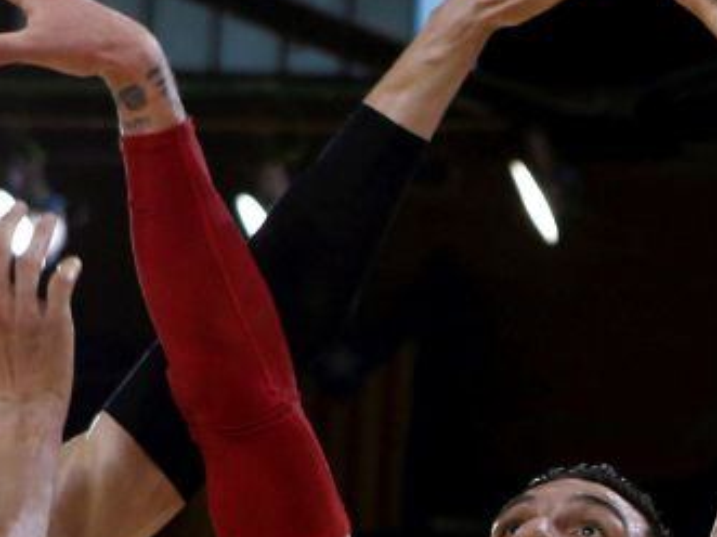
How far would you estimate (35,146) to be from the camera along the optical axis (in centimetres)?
1721

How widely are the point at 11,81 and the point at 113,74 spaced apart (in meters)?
11.7

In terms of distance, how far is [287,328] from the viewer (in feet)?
21.6

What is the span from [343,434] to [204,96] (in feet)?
13.4

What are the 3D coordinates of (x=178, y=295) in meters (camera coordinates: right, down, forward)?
(-0.24, 0.04, 6.15)

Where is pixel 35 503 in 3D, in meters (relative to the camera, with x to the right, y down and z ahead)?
(-0.38, 0.28, 5.40)

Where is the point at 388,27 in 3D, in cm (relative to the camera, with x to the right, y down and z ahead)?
(15, -120, 2276)

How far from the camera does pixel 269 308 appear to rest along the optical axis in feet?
20.7

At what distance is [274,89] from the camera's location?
55.7 feet

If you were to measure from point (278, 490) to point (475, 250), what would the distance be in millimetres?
17249

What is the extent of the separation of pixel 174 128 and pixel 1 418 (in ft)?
2.47

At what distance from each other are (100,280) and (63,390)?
1801 centimetres

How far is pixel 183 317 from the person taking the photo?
6.16m

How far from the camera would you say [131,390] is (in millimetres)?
6878

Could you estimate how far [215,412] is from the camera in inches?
245

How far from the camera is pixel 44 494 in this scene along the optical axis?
17.8ft

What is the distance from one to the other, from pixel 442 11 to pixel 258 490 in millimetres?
871

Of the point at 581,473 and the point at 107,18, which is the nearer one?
the point at 107,18

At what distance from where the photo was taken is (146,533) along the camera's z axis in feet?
22.7
